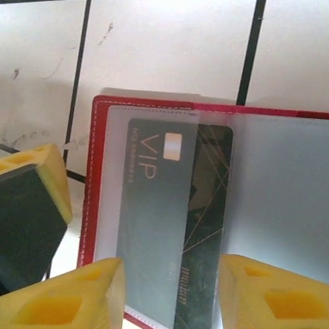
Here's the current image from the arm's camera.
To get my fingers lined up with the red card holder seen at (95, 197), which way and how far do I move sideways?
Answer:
Left by 3.7 cm
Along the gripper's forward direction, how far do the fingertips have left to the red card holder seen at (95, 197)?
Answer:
Roughly 7.7 cm
